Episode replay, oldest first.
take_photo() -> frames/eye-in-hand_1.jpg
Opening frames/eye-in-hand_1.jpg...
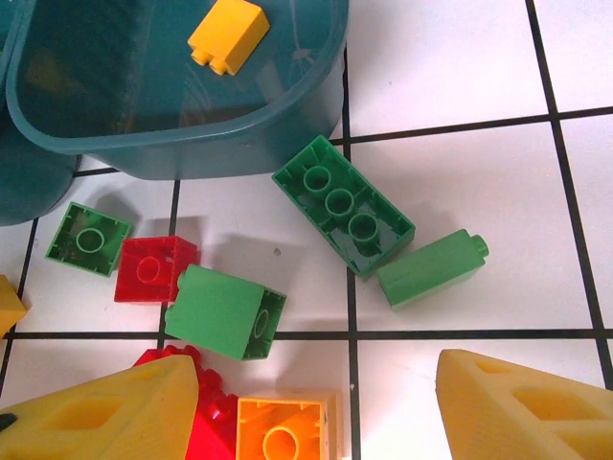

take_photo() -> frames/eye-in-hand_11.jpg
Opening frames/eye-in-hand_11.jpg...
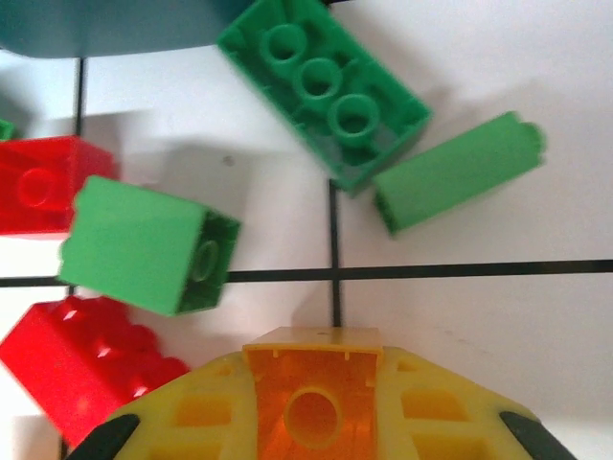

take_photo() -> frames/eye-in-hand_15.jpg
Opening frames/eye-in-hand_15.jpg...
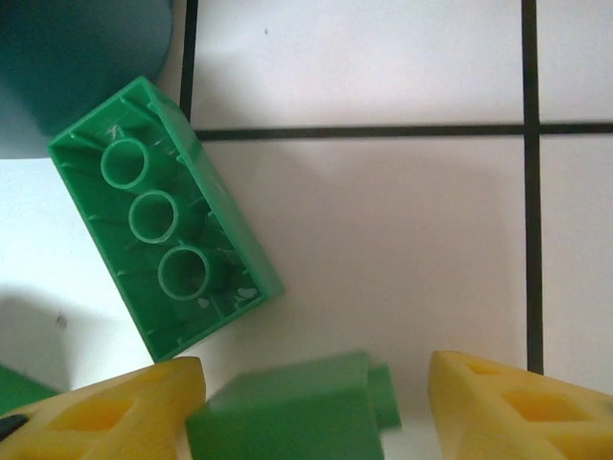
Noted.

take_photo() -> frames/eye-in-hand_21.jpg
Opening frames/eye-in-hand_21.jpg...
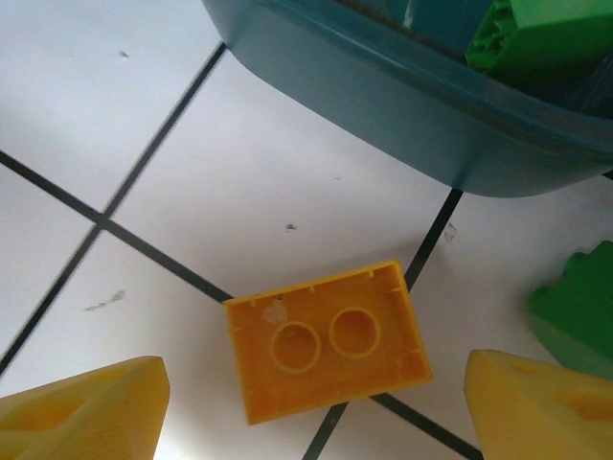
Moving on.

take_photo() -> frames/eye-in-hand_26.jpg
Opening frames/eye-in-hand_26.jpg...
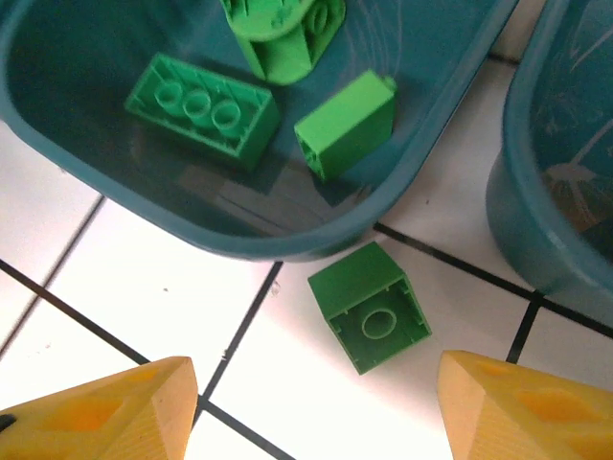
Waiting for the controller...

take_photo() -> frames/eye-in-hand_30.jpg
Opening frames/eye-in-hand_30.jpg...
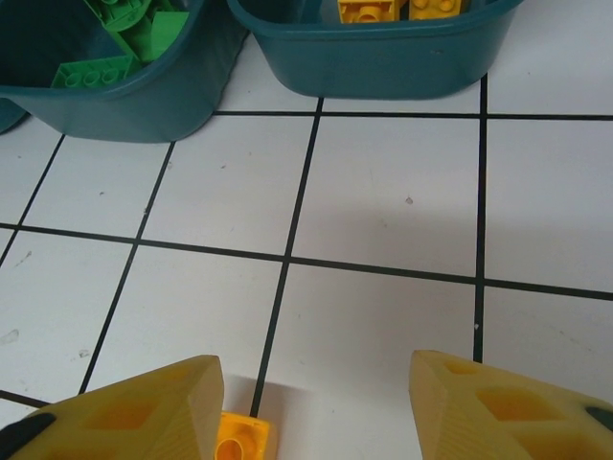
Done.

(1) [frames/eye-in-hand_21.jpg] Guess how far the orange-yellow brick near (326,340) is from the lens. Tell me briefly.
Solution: Close to 100 millimeters.
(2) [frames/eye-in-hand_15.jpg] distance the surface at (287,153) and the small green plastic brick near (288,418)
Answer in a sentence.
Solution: That's roughly 70 millimeters.
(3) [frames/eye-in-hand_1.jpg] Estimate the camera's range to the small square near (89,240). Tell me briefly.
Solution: Roughly 202 millimeters.
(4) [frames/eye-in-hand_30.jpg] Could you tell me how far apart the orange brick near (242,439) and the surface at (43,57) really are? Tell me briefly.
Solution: approx 307 millimeters
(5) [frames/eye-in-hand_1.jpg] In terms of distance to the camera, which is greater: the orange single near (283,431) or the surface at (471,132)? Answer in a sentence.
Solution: The surface at (471,132) is further away.
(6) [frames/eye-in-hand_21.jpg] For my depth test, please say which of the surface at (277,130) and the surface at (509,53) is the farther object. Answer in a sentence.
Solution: That's the surface at (277,130).
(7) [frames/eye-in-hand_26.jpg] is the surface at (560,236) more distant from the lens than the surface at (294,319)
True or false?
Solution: false
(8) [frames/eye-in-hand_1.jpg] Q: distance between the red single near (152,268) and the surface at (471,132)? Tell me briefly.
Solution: Looks like 172 millimeters.
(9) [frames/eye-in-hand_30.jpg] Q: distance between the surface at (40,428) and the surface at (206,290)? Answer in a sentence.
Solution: I get 154 millimeters.
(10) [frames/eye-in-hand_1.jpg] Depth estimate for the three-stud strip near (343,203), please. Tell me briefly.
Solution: About 177 millimeters.
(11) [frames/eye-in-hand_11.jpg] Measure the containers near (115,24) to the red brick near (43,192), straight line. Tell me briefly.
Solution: About 60 millimeters.
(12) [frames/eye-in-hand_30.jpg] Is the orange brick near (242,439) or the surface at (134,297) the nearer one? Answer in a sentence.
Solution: The orange brick near (242,439) is the nearer one.
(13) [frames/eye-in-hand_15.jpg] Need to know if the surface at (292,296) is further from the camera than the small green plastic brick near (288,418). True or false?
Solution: true
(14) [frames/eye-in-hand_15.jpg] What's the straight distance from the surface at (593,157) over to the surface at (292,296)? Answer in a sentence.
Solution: The distance is about 88 millimeters.
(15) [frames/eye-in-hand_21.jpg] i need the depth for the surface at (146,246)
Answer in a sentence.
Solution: The depth is 129 millimeters.
